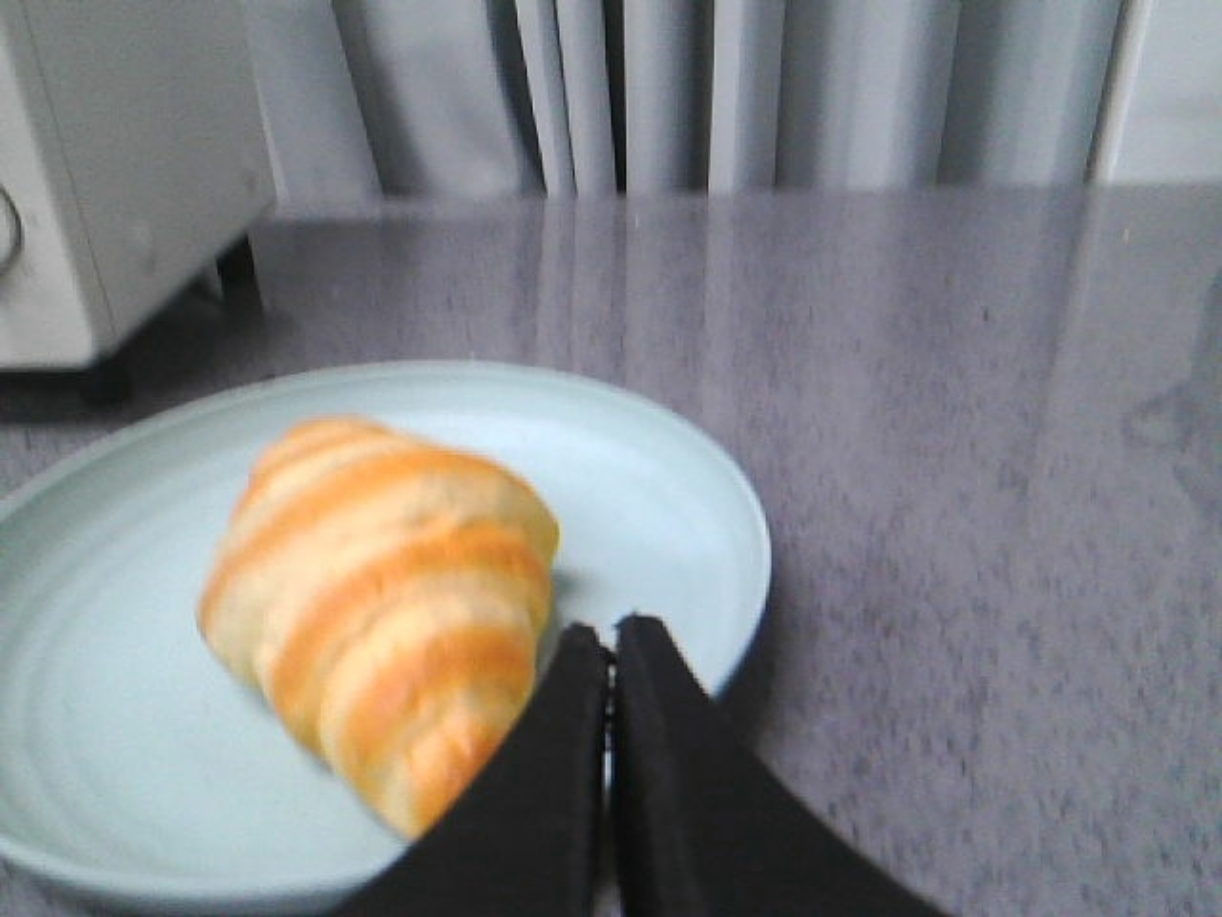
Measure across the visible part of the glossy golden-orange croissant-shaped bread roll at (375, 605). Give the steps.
True span: about 7.3 cm
Opposite edges: (282, 719), (491, 463)
Span in the image = sqrt((491 - 282)^2 + (719 - 463)^2) = 330 px
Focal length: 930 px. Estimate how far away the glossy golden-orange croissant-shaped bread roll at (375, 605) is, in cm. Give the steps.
Depth = focal length * true span / span in the image = 930 * 7.3 / 330 = 20.6 cm
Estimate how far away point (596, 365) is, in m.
0.390
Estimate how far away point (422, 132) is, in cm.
65.8
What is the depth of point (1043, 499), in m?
0.292
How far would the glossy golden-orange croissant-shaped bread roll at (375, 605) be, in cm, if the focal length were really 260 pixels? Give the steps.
Depth = focal length * true span / span in the image = 260 * 7.3 / 330 = 5.8 cm
